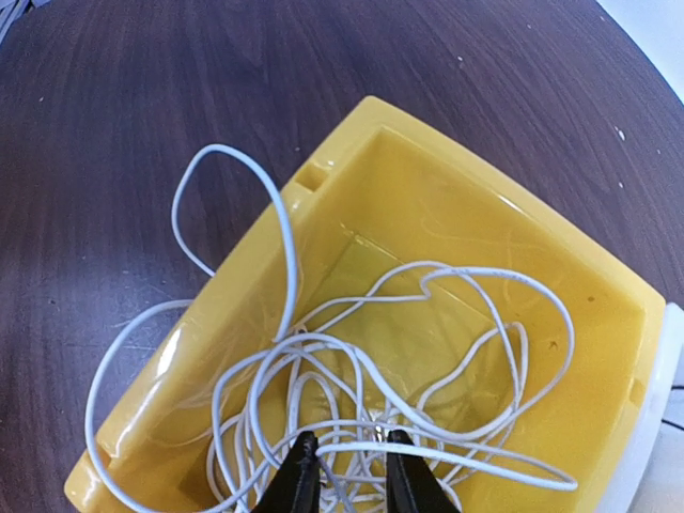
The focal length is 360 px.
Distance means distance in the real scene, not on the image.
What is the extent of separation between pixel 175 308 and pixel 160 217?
4.8cm

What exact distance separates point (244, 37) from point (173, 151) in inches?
4.07

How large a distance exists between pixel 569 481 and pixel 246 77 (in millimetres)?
248

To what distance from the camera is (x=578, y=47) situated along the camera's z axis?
0.831ft

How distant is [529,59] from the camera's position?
0.234 meters

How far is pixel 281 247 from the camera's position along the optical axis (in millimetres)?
86

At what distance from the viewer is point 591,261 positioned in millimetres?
89

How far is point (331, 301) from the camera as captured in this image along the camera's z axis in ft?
0.510

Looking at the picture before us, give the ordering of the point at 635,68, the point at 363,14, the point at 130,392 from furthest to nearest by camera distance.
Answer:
the point at 635,68 → the point at 363,14 → the point at 130,392

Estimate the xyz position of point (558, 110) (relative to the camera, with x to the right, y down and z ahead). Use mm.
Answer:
(151, -103, 215)

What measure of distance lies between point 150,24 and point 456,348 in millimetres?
315

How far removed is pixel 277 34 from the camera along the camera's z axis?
0.715ft

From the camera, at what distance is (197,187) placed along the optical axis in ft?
0.568

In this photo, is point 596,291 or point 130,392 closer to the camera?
point 130,392

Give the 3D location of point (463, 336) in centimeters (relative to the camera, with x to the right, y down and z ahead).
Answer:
(5.3, 3.7, 15.6)

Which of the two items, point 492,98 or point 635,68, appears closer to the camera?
point 492,98

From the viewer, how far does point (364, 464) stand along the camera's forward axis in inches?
4.86
